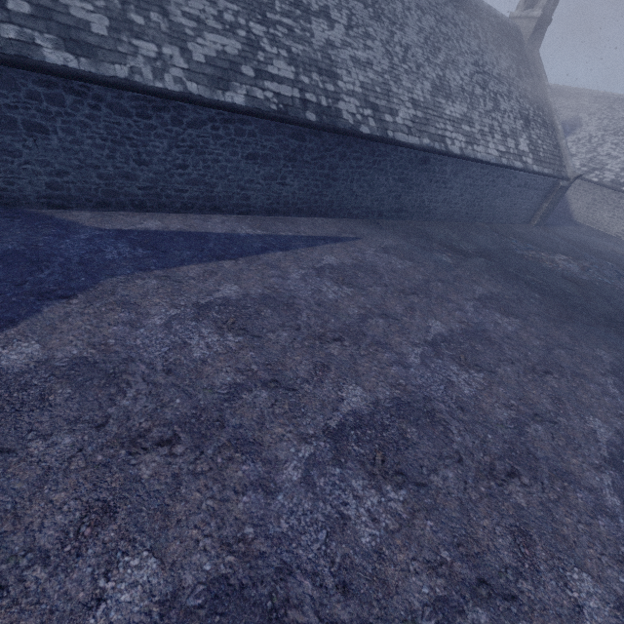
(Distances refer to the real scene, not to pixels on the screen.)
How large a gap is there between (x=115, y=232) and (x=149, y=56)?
395 centimetres

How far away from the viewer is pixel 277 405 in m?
4.47

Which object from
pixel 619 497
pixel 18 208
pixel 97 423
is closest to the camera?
pixel 97 423

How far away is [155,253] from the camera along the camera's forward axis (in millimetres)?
6883

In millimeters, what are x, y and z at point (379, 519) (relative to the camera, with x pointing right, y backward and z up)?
(773, -3559, -2363)

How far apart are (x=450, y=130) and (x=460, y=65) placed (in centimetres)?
387

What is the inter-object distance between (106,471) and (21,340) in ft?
8.16

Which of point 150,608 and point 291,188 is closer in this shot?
point 150,608

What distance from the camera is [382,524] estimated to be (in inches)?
139

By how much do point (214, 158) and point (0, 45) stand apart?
412cm

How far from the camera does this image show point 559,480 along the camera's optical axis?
456 centimetres

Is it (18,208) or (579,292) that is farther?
(579,292)

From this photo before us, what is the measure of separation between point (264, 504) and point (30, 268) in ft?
18.9

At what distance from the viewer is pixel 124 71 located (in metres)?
6.54

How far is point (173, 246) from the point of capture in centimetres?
732

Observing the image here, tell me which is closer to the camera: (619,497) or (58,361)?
(58,361)

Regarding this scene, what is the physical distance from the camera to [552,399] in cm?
604

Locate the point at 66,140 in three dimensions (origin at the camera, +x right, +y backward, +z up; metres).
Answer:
(-5.33, -6.78, 3.72)

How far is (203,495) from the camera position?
334 cm

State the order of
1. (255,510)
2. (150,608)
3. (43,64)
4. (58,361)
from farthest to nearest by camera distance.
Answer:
(43,64)
(58,361)
(255,510)
(150,608)

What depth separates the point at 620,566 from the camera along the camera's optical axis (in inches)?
148

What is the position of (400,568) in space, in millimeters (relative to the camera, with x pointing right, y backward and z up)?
(910, -3219, -2650)

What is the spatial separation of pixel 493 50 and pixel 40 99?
1957 centimetres
